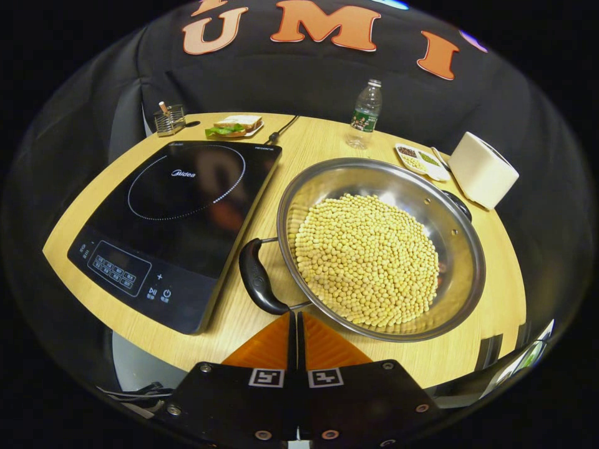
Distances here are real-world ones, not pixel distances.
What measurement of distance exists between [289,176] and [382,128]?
20.81 inches

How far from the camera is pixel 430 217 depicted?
27.6 centimetres

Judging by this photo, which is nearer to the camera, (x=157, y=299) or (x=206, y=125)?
(x=157, y=299)

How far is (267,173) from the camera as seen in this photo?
281 millimetres

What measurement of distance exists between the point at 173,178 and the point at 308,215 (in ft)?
0.707

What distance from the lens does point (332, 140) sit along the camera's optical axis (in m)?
0.502

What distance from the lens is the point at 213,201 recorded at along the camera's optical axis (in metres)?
0.234

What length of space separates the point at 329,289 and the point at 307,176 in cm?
15.5

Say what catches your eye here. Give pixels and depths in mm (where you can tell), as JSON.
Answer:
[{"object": "water bottle", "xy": [365, 114]}, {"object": "white box", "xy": [482, 169]}, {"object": "cooktop", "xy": [174, 217], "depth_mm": 210}, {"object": "pot", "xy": [380, 247], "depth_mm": 251}, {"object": "small wire holder", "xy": [170, 120]}, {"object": "plate", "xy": [254, 131], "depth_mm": 460}]

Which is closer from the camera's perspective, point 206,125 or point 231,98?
point 206,125

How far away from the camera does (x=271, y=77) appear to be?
529mm

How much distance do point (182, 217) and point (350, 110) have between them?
68.3cm

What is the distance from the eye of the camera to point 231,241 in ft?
0.662

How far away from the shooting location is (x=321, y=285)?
8.19 inches

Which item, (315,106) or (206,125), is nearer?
(206,125)

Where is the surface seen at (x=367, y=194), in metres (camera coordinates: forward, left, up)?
(0.310, -0.110, 0.055)

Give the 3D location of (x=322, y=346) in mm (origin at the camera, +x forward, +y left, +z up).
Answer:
(93, -13, -77)

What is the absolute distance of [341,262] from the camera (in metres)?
0.230
